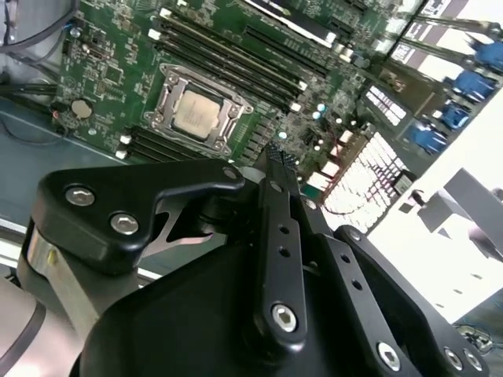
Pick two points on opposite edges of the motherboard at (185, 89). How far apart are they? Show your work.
True span ≈ 31.5 cm
Edge pixels: (58, 89), (361, 89)
Span in pixels = 361 − 58 = 303 px
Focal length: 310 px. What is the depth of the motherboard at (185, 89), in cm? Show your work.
Distance = focal length × true span ÷ span in pixels = 310 × 31.5 ÷ 303 = 32.2 cm
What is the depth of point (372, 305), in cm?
7.7
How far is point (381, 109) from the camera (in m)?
0.266
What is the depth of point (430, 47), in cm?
24.0
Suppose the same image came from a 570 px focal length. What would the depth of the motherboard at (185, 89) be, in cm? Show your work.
Distance = focal length × true span ÷ span in pixels = 570 × 31.5 ÷ 303 = 59.3 cm
